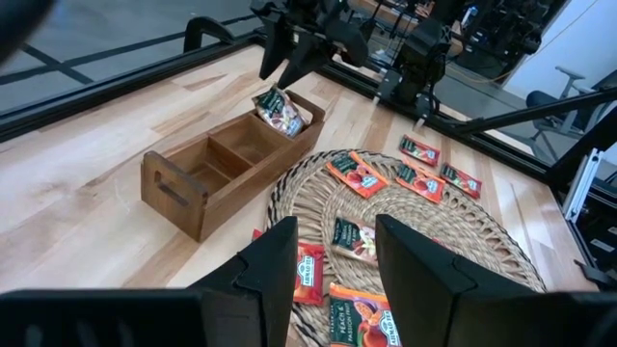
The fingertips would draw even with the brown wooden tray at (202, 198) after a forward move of 14.1 centimeters.
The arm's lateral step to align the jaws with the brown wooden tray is 10.0 centimeters to the left.
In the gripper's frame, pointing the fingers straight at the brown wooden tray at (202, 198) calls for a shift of 10.0 centimeters to the left and 5.1 centimeters down.
